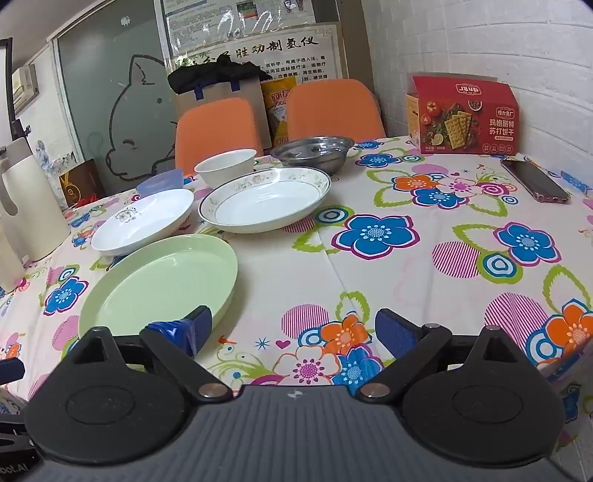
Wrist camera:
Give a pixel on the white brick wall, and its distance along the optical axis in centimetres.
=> (481, 44), 41.2 cm
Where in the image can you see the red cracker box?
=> (463, 115)
